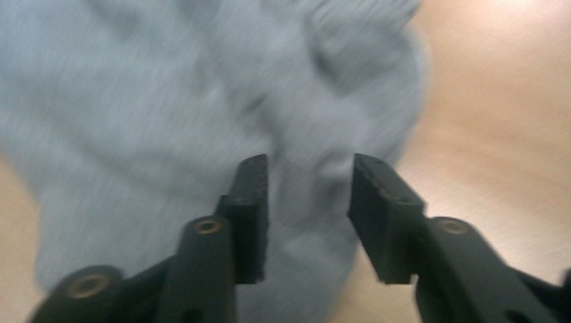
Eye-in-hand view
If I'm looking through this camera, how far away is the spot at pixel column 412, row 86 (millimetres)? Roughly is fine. 141 mm
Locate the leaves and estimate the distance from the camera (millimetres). I don't see any leaves in this image.
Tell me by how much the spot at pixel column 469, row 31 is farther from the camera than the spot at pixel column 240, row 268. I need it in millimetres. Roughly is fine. 88 mm
